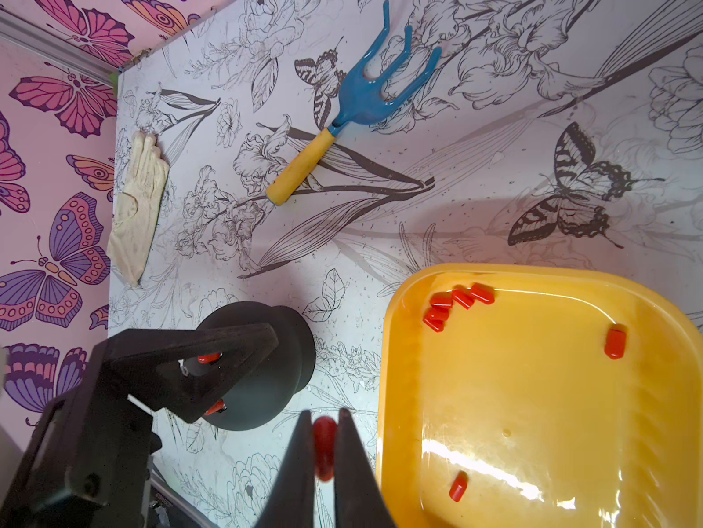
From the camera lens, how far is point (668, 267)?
0.215 m

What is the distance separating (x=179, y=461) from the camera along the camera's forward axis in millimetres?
454

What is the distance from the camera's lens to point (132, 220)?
0.522 m

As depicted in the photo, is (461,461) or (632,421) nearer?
(632,421)

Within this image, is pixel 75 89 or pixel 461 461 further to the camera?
pixel 75 89

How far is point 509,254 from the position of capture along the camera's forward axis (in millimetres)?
256

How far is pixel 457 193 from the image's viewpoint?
0.897ft

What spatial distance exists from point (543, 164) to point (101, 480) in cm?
31.8

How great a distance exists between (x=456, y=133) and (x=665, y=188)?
0.463 ft

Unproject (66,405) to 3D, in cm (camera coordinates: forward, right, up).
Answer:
(11.9, -12.5, -5.8)

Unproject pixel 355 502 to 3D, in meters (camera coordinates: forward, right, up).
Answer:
(0.063, 0.000, -0.046)

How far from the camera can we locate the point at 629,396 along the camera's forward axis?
218mm

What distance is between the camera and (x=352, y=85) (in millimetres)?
312

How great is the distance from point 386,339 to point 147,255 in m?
0.485

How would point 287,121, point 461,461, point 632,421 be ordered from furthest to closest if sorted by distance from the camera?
point 287,121 → point 461,461 → point 632,421

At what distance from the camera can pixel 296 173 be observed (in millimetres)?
332

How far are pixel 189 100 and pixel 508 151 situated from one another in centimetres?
47.0

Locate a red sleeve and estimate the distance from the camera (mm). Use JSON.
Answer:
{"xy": [324, 451], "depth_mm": 82}
